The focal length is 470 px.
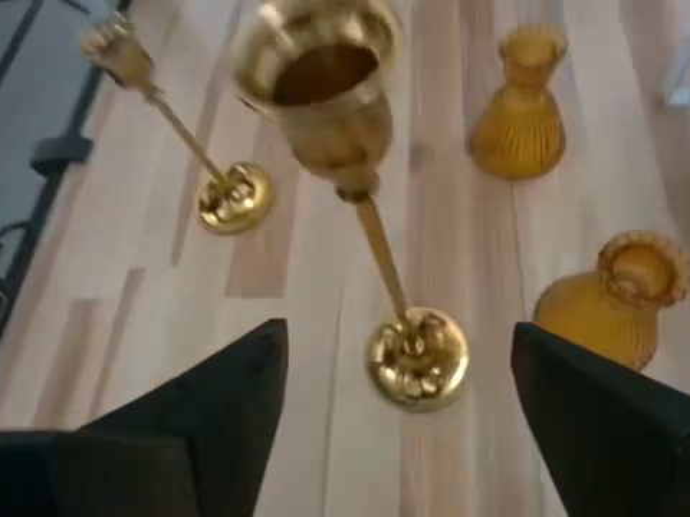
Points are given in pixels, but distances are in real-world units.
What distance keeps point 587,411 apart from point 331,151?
6.5 centimetres

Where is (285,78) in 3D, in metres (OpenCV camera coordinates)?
(-0.011, -0.035, 0.090)

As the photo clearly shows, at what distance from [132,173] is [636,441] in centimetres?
43.6

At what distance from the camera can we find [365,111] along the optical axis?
0.084 meters

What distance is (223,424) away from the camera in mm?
69

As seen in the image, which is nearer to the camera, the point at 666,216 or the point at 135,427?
the point at 135,427

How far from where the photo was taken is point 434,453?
10.64 inches

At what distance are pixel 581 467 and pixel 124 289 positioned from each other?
36.0cm

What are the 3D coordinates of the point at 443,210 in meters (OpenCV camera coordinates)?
(0.072, -0.035, 0.337)

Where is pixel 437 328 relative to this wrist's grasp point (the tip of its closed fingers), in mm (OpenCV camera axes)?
(46, 25, 187)

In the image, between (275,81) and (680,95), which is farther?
(680,95)

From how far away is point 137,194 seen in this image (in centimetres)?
40.8

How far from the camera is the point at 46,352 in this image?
358 mm

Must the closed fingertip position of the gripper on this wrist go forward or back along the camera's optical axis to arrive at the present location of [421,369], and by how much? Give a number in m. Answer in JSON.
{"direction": "forward", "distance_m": 0.176}

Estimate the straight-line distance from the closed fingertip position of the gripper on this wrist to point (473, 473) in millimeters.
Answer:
194

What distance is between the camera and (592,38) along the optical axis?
1.230 feet

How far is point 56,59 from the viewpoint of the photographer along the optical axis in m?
1.802

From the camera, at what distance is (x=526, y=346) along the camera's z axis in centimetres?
9.5

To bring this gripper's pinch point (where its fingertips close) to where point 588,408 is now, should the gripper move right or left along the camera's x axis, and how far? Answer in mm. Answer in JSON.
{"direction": "right", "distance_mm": 26}

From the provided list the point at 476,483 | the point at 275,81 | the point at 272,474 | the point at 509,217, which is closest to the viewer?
the point at 275,81

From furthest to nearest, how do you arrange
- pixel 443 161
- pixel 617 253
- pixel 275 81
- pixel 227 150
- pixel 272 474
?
pixel 227 150 → pixel 443 161 → pixel 272 474 → pixel 617 253 → pixel 275 81

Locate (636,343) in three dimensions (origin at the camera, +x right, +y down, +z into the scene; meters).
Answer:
(0.157, 0.046, 0.245)

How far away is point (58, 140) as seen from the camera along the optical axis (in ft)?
1.468

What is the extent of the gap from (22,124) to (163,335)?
177.2 cm

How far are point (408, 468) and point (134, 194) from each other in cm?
31.6

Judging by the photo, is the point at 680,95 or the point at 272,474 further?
the point at 680,95
